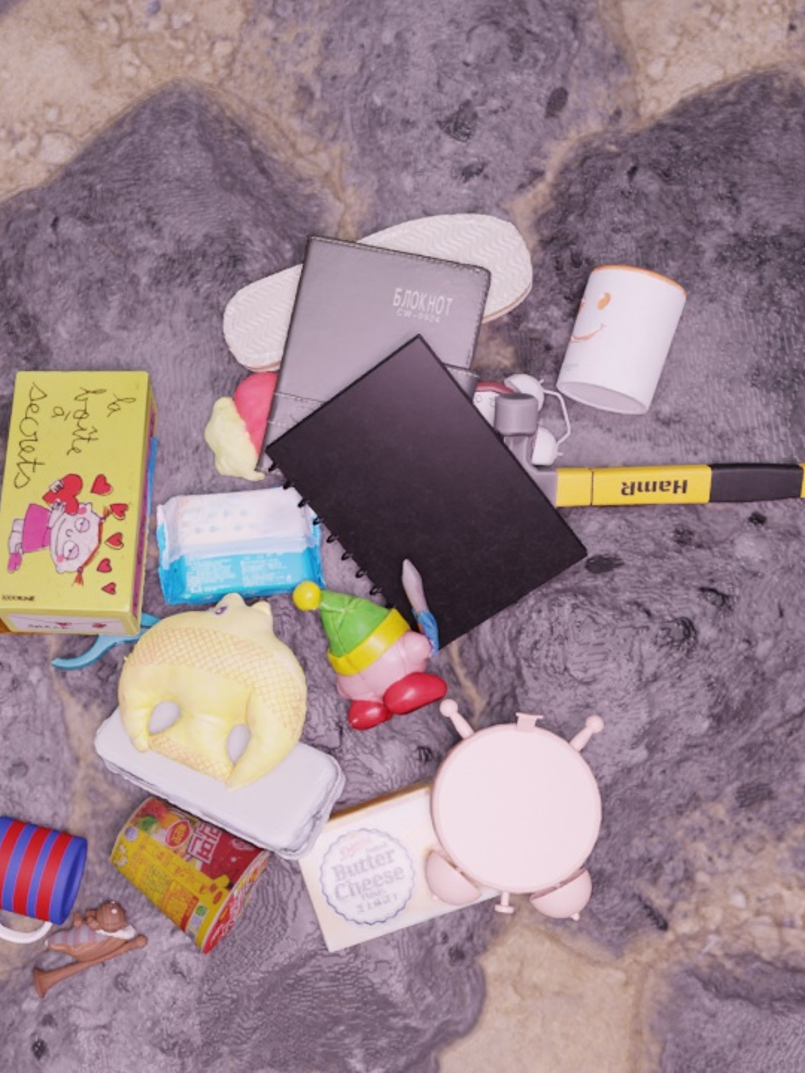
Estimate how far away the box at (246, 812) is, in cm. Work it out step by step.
Endpoints: (110, 714), (329, 816)
True span ~ 20.3 cm
Span in pixels = sqrt((329 - 110)**2 + (816 - 714)**2) = 242 px
Focal length ~ 1370 px
Distance = focal length * true span / span in pixels = 1370 * 20.3 / 242 = 114.9 cm
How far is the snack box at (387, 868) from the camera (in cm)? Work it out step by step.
Endpoints: (305, 887), (436, 844)
True span ~ 11.6 cm
Span in pixels = sqrt((436 - 305)**2 + (887 - 844)**2) = 138 px
Distance = focal length * true span / span in pixels = 1370 * 11.6 / 138 = 115.2 cm
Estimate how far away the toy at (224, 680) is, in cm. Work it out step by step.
Endpoints: (228, 593), (228, 788)
True span ~ 16.0 cm
Span in pixels = 788 - 593 = 195 px
Distance = focal length * true span / span in pixels = 1370 * 16.0 / 195 = 112.4 cm
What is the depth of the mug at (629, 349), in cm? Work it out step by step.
Endpoints: (643, 268), (599, 409)
True span ~ 12.6 cm
Span in pixels = sqrt((643 - 599)**2 + (409 - 268)**2) = 148 px
Distance = focal length * true span / span in pixels = 1370 * 12.6 / 148 = 116.6 cm
